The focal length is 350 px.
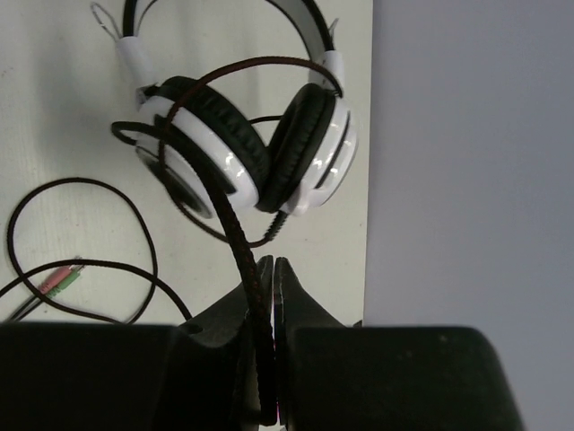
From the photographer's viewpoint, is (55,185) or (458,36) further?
(458,36)

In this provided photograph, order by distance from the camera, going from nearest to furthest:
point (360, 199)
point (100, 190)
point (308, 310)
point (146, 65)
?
point (308, 310) → point (146, 65) → point (100, 190) → point (360, 199)

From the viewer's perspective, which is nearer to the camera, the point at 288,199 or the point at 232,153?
the point at 232,153

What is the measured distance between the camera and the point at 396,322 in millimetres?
694

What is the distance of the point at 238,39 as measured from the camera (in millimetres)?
431

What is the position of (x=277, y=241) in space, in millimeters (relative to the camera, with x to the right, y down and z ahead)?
(-15, 32, 529)

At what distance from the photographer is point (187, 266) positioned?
0.429m

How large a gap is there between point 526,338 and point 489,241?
6.10 inches

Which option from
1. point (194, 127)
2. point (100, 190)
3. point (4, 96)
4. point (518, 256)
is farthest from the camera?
point (518, 256)

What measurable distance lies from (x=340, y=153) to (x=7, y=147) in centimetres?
27.8

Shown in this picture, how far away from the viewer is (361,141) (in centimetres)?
64.2

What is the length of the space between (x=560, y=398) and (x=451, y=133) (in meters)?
0.428

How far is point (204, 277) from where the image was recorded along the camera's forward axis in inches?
17.63

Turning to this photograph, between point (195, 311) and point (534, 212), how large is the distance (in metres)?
0.489

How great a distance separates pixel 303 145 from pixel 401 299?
21.54 inches

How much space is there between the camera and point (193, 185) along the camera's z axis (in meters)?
0.200

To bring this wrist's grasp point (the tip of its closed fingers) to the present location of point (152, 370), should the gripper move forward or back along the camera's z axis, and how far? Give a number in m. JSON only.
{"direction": "back", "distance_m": 0.118}

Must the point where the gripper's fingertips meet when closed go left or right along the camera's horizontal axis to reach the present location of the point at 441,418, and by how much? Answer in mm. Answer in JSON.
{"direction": "right", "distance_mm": 19}

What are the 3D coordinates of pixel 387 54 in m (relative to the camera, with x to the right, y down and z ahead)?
(0.176, -0.293, 0.615)

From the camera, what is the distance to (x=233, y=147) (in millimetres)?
194

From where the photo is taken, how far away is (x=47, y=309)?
1.078 feet

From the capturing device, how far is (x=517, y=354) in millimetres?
545

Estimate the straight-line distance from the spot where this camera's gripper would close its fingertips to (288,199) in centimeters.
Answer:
7.9

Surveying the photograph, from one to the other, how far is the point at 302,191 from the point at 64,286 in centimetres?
26.6

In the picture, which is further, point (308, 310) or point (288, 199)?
point (288, 199)

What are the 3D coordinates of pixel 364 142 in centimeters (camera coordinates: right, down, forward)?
(14.3, -14.5, 64.9)

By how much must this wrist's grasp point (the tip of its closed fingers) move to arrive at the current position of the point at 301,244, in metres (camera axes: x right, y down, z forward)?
(0.030, 0.022, 0.418)
